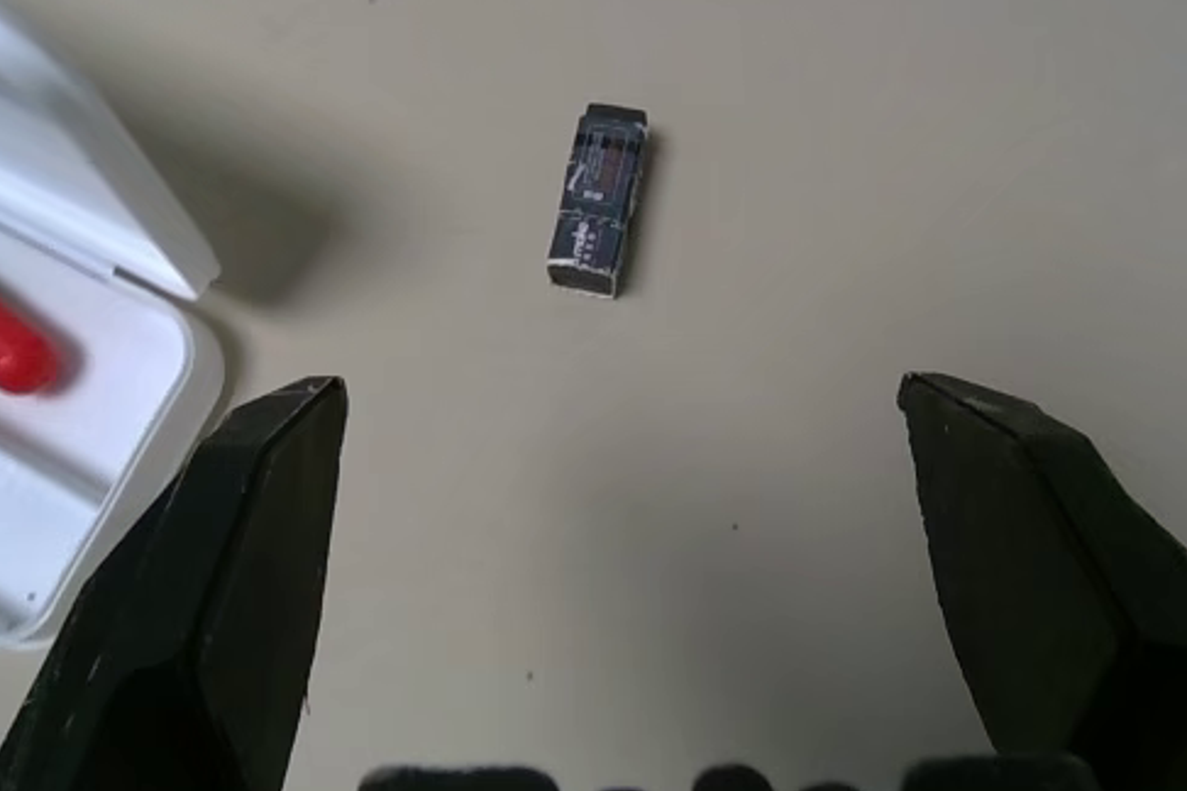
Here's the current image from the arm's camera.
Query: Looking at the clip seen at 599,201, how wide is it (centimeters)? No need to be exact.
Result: about 2 cm
